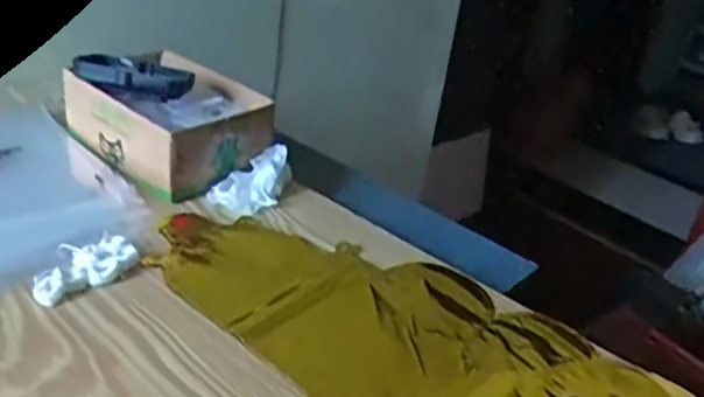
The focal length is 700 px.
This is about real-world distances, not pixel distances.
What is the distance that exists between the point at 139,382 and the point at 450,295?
9.77 inches

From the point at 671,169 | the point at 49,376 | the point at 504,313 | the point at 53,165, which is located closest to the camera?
the point at 49,376

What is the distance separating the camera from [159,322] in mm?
493

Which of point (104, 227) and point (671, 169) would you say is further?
point (671, 169)

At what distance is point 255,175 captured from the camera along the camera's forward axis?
0.661 metres

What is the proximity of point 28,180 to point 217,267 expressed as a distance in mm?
225

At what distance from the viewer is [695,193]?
216.6 centimetres

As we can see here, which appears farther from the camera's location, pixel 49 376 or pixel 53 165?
pixel 53 165

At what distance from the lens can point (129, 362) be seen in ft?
1.490

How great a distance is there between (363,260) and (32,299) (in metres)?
0.257

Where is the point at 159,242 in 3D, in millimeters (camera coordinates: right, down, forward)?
(-159, 36, 580)

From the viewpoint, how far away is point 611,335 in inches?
39.07

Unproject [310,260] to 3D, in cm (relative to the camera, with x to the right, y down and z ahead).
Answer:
(-3.5, 5.2, 58.6)

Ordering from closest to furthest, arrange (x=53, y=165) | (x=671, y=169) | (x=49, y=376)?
(x=49, y=376) < (x=53, y=165) < (x=671, y=169)

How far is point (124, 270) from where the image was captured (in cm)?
53.2

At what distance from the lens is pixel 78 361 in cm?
45.1

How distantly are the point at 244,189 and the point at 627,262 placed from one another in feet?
6.003

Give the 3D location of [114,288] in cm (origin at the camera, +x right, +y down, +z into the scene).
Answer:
(-17.6, 6.7, 52.1)

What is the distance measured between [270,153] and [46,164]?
0.716 feet

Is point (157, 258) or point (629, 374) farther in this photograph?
point (157, 258)

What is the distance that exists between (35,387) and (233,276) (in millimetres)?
173

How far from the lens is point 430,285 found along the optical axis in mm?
573

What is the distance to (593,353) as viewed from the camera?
1.719ft
